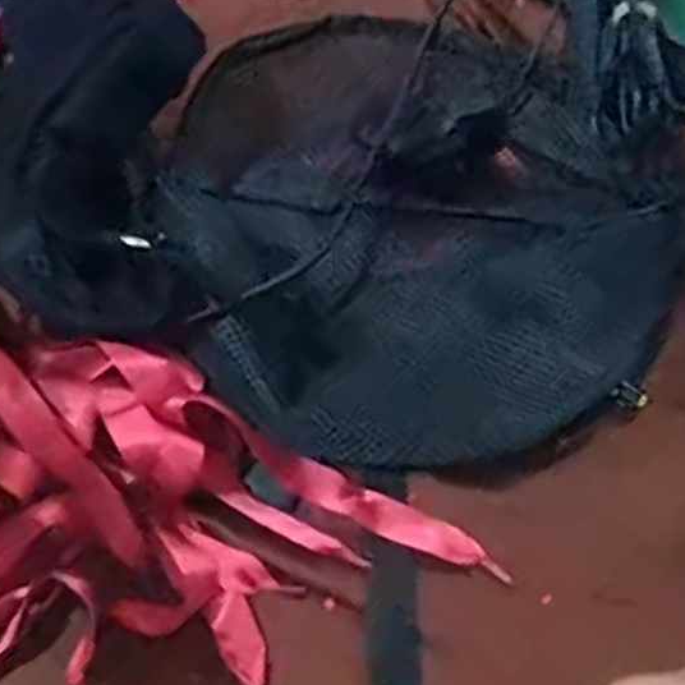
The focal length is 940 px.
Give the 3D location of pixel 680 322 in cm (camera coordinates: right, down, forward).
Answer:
(17.5, -1.0, 48.1)

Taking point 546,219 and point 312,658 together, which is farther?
point 546,219

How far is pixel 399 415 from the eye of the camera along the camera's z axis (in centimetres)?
48.1

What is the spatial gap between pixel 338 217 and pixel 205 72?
0.106 meters

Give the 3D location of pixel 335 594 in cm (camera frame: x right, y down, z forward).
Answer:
(-0.3, 12.3, 45.3)

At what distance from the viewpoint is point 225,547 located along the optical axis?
0.448 metres

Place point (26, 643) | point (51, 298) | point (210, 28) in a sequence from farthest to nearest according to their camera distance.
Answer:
point (210, 28) > point (51, 298) > point (26, 643)

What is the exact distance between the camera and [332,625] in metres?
0.447

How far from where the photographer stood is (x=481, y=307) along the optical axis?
0.500 meters

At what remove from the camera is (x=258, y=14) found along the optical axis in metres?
0.598

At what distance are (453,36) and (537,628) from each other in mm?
327

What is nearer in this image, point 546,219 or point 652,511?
point 652,511

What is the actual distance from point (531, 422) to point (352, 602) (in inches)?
5.08

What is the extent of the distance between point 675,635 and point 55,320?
1.140ft

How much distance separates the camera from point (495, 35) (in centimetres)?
56.7

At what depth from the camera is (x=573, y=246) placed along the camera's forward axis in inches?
19.70

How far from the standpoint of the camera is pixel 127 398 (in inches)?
17.24

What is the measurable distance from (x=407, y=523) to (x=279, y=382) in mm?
93

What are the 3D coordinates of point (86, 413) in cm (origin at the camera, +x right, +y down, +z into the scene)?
(-11.8, 3.3, 43.5)

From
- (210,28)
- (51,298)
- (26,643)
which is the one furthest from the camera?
(210,28)

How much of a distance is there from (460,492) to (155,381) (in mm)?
159

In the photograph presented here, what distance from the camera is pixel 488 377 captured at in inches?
19.20

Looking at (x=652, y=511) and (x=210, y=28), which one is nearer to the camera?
(x=652, y=511)
